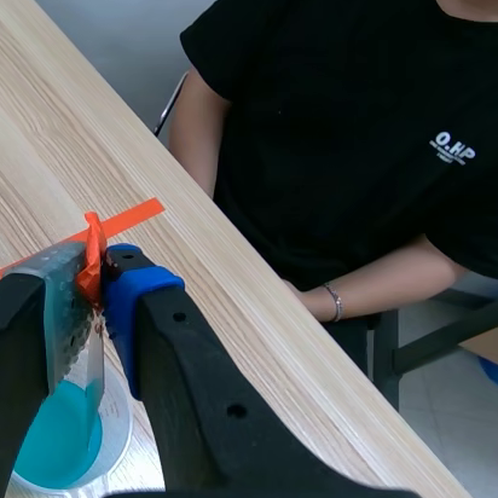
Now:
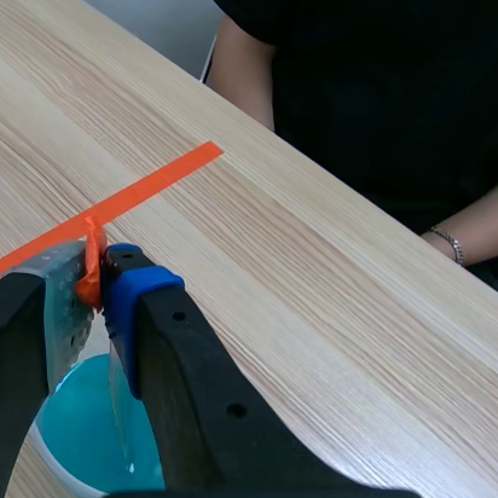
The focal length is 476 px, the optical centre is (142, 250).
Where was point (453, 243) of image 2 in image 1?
[337, 300]
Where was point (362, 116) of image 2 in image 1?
[286, 185]
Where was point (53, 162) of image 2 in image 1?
[24, 201]
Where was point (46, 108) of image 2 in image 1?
[23, 147]
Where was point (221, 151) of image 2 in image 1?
[163, 208]
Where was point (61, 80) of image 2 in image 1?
[39, 121]
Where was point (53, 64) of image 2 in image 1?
[34, 103]
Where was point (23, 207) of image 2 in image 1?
out of view
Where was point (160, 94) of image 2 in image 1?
[121, 147]
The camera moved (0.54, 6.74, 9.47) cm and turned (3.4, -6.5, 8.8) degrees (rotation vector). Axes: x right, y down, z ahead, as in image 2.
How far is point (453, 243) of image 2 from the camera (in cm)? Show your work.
Same point in image 1: (337, 300)
Lens distortion: too large to triangulate
Depth by eye ~ 54.0 cm
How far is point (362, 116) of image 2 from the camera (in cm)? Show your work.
Same point in image 1: (286, 185)
Lens distortion: small
With the camera's turn undone = (286, 185) rotated by (-3.4, 6.5, -8.8) degrees = (336, 185)
Shift in y = 185 - 116 = 69 px
Pixels from centre = 185 - 250 = -65 px
Depth = (focal length * move down - pixels from centre * move ahead) / shift = (476 * 6.74 - (-65) * 9.47) / 69 = (3208.24 - (-615.55)) / 69 = 3823.79 / 69 = 55.4 cm
